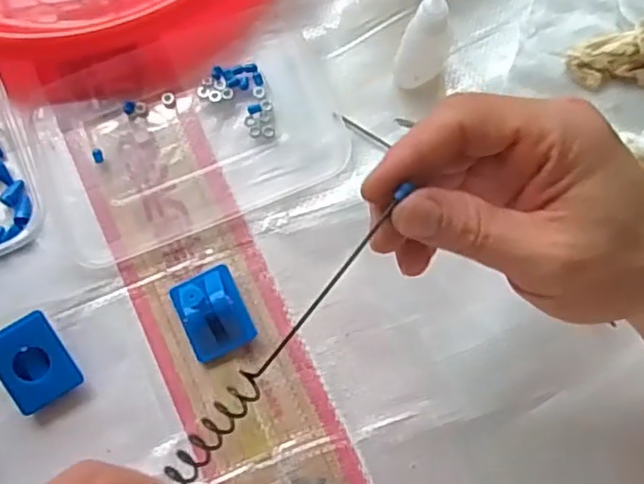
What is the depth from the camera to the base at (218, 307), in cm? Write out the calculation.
Edge pixels: (195, 275), (230, 353)
True size across the view ≈ 4.5 cm
Size in pixels = √((230 − 195)² + (353 − 275)²) = 85 px
Focal length ≈ 660 px
Distance from the camera = focal length × true size ÷ size in pixels = 660 × 4.5 ÷ 85 = 34.9 cm
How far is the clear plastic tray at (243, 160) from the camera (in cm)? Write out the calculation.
Edge pixels: (55, 197), (331, 94)
True size across the view ≈ 17.1 cm
Size in pixels = √((331 − 55)² + (197 − 94)²) = 295 px
Distance from the camera = focal length × true size ÷ size in pixels = 660 × 17.1 ÷ 295 = 38.3 cm
